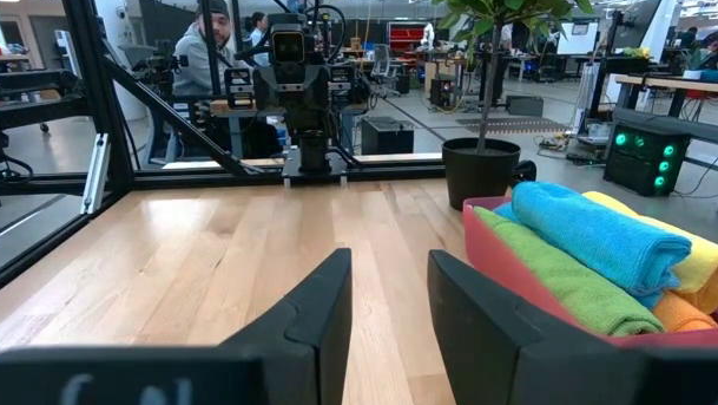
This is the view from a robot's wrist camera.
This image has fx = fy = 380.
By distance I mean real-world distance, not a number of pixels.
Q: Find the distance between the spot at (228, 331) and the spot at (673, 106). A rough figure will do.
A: approximately 3.62 meters
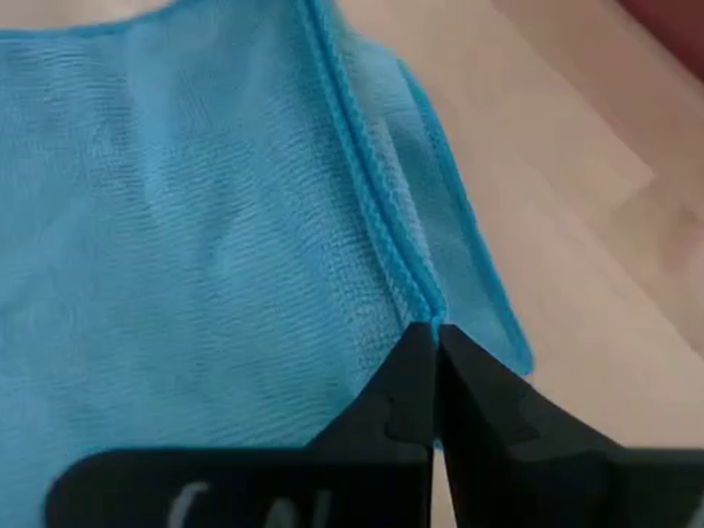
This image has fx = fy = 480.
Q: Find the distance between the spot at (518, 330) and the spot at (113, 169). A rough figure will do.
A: approximately 0.14 meters
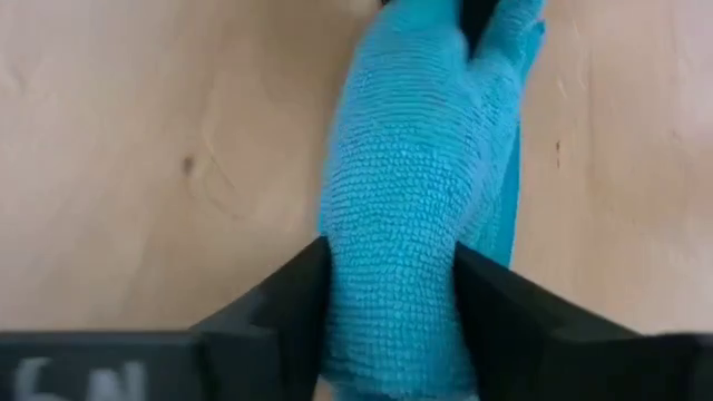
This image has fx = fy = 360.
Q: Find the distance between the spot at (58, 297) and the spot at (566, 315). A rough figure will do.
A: approximately 0.11 meters
